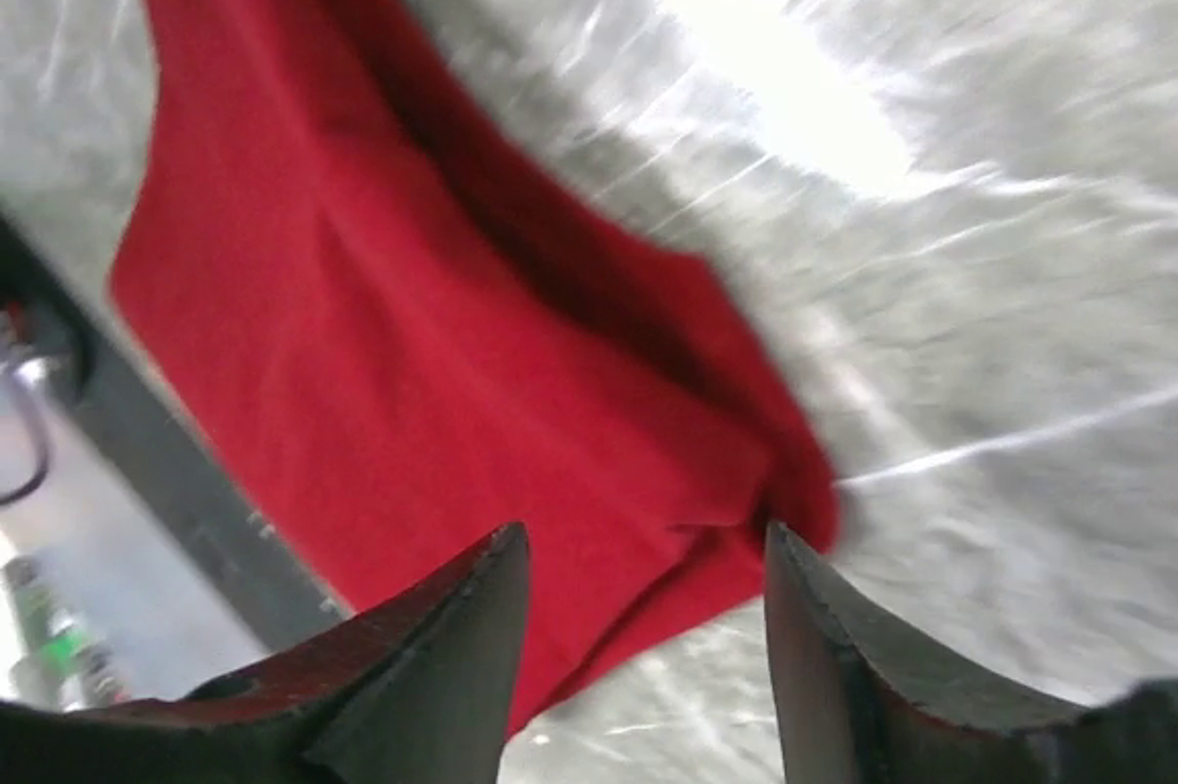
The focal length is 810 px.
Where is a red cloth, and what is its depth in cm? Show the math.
Pixel: (312, 283)
Opposite edges: (160, 91), (718, 610)
Size in pixels = √((718 - 160)² + (610 - 91)²) = 762 px
Physical size ≈ 25.3 cm
Distance = focal length × physical size / size in pixels = 810 × 25.3 / 762 = 26.9 cm
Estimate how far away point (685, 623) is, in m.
0.249
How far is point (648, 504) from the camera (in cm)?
18.5
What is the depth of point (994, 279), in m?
0.164
